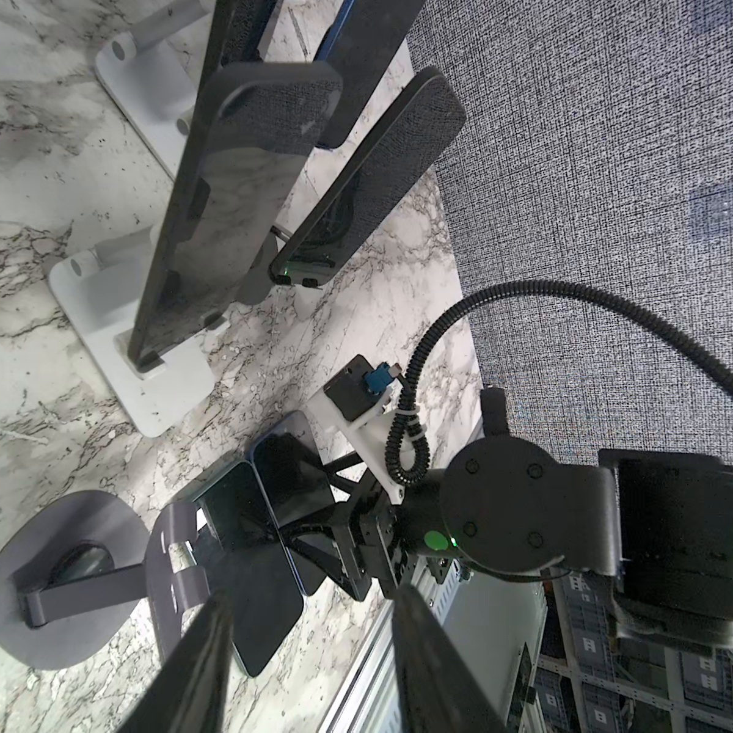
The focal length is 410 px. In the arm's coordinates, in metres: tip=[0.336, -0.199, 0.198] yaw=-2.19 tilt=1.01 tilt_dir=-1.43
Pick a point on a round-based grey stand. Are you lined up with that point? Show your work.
Round-based grey stand: pixel (88, 523)
Where the gripper would land, going straight down: (34, 518)
Offset right in the picture ≈ 0.027 m
Offset up in the picture ≈ -0.005 m
Picture right, in the arm's axes = (cos(yaw), sin(yaw)) = (cos(-2.19), sin(-2.19)) = (-0.580, -0.814)
Picture up, in the arm's axes = (-sin(yaw), cos(yaw)) = (0.814, -0.580)
Move = offset right · picture right + offset up · picture up = 0.027 · (-0.580, -0.814) + (-0.005) · (0.814, -0.580) = (-0.020, -0.019) m
Goal = tip + move = (0.336, -0.199) + (-0.020, -0.019) = (0.316, -0.218) m
Length of the move = √((-0.020)² + (-0.019)²) = 0.028 m
Lined up (within 0.02 m)? 0.028 ≥ 0.02, so no
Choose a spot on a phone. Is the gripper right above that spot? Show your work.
Phone: pixel (263, 110)
Where the gripper would land, going straight down: (34, 518)
Offset right in the picture ≈ 0.002 m
Offset up in the picture ≈ 0.133 m
Picture right, in the arm's axes = (cos(yaw), sin(yaw)) = (cos(-2.19), sin(-2.19)) = (-0.580, -0.814)
Picture up, in the arm's axes = (-sin(yaw), cos(yaw)) = (0.814, -0.580)
Move = offset right · picture right + offset up · picture up = 0.002 · (-0.580, -0.814) + 0.133 · (0.814, -0.580) = (0.107, -0.079) m
Goal = tip + move = (0.336, -0.199) + (0.107, -0.079) = (0.443, -0.278) m
Length of the move = √(0.107² + (-0.079)²) = 0.133 m
Lined up (within 0.02 m)? 0.133 ≥ 0.02, so no
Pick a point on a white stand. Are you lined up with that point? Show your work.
White stand: pixel (96, 281)
Where the gripper would land, going straight down: (34, 518)
Offset right in the picture ≈ 0.017 m
Offset up in the picture ≈ 0.125 m
Picture right, in the arm's axes = (cos(yaw), sin(yaw)) = (cos(-2.19), sin(-2.19)) = (-0.580, -0.814)
Picture up, in the arm's axes = (-sin(yaw), cos(yaw)) = (0.814, -0.580)
Move = offset right · picture right + offset up · picture up = 0.017 · (-0.580, -0.814) + 0.125 · (0.814, -0.580) = (0.092, -0.086) m
Goal = tip + move = (0.336, -0.199) + (0.092, -0.086) = (0.428, -0.285) m
Length of the move = √(0.092² + (-0.086)²) = 0.126 m
Lined up (within 0.02 m)? 0.126 ≥ 0.02, so no
